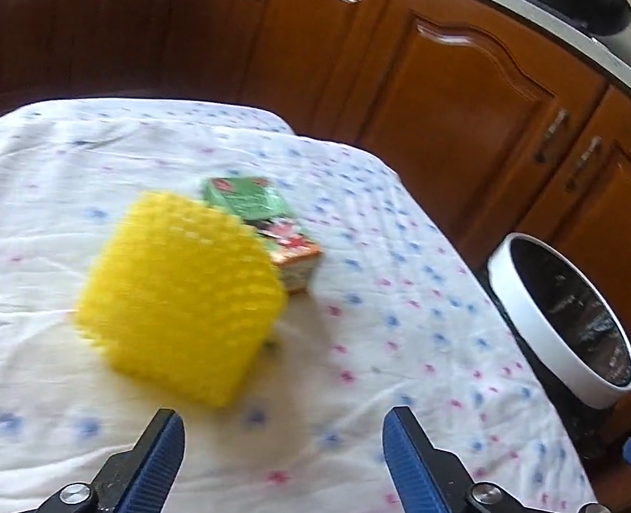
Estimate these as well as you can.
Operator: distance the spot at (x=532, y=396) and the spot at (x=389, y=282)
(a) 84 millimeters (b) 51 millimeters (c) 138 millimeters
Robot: (c)
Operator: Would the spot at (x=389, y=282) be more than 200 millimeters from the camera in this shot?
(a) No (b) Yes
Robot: (b)
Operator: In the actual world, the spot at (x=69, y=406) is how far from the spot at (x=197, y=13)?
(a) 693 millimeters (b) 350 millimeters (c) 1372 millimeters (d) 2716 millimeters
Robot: (c)
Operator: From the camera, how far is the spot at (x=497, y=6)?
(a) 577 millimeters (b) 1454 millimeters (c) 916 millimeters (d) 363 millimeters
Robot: (a)
